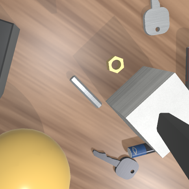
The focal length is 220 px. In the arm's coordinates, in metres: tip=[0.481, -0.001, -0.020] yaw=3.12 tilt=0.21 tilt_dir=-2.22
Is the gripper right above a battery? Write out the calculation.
Battery: pixel (139, 150)
Going straight down, the gripper lands at: (52, 93)
Error right in the image ≈ 0.079 m
Error up in the image ≈ -0.054 m
Image right, in the arm's axes = (cos(yaw), sin(yaw)) = (cos(3.12), sin(3.12)) = (-1.000, 0.022)
Image up, in the arm's axes = (-sin(yaw), cos(yaw)) = (-0.022, -1.000)
Move = error right * image right + error up * image up = 0.079 * (-1.000, 0.022) + (-0.054) * (-0.022, -1.000) = (-0.078, 0.056) m
Target = tip + move = (0.481, -0.001) + (-0.078, 0.056) = (0.403, 0.055) m
Length of the move = sqrt((-0.078)^2 + 0.056^2) = 0.096 m
Lined up (within 0.02 m)? 0.096 >= 0.02, so no
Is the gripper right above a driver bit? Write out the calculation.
Driver bit: pixel (85, 91)
Going straight down, the gripper lands at: (52, 93)
Error right in the image ≈ 0.028 m
Error up in the image ≈ 0.002 m
Image right, in the arm's axes = (cos(yaw), sin(yaw)) = (cos(3.12), sin(3.12)) = (-1.000, 0.022)
Image up, in the arm's axes = (-sin(yaw), cos(yaw)) = (-0.022, -1.000)
Move = error right * image right + error up * image up = 0.028 * (-1.000, 0.022) + 0.002 * (-0.022, -1.000) = (-0.028, -0.001) m
Target = tip + move = (0.481, -0.001) + (-0.028, -0.001) = (0.453, -0.002) m
Length of the move = sqrt((-0.028)^2 + (-0.001)^2) = 0.028 m
Lined up (within 0.02 m)? 0.028 >= 0.02, so no
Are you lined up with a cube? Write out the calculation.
Cube: pixel (150, 102)
Going straight down, the gripper lands at: (52, 93)
Error right in the image ≈ 0.065 m
Error up in the image ≈ 0.002 m
Image right, in the arm's axes = (cos(yaw), sin(yaw)) = (cos(3.12), sin(3.12)) = (-1.000, 0.022)
Image up, in the arm's axes = (-sin(yaw), cos(yaw)) = (-0.022, -1.000)
Move = error right * image right + error up * image up = 0.065 * (-1.000, 0.022) + 0.002 * (-0.022, -1.000) = (-0.065, -0.001) m
Target = tip + move = (0.481, -0.001) + (-0.065, -0.001) = (0.416, -0.002) m
Length of the move = sqrt((-0.065)^2 + (-0.001)^2) = 0.065 m
Lined up (within 0.02 m)? 0.065 >= 0.02, so no
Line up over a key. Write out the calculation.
Key: pixel (120, 165)
Going straight down, the gripper lands at: (52, 93)
Error right in the image ≈ 0.064 m
Error up in the image ≈ -0.073 m
Image right, in the arm's axes = (cos(yaw), sin(yaw)) = (cos(3.12), sin(3.12)) = (-1.000, 0.022)
Image up, in the arm's axes = (-sin(yaw), cos(yaw)) = (-0.022, -1.000)
Move = error right * image right + error up * image up = 0.064 * (-1.000, 0.022) + (-0.073) * (-0.022, -1.000) = (-0.062, 0.074) m
Target = tip + move = (0.481, -0.001) + (-0.062, 0.074) = (0.419, 0.073) m
Length of the move = sqrt((-0.062)^2 + 0.074^2) = 0.097 m
Lined up already (within 0.02 m)? 0.097 >= 0.02, so no
